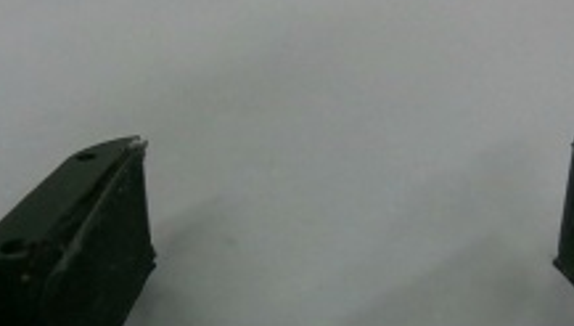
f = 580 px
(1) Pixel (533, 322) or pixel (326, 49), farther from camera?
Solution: pixel (326, 49)
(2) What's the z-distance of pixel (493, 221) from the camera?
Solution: 4.6 inches
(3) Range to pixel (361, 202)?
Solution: 4.7 inches
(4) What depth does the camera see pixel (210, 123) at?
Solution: 5.0 inches
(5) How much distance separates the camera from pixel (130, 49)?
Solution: 5.4 inches
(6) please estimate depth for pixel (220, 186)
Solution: 4.8 inches
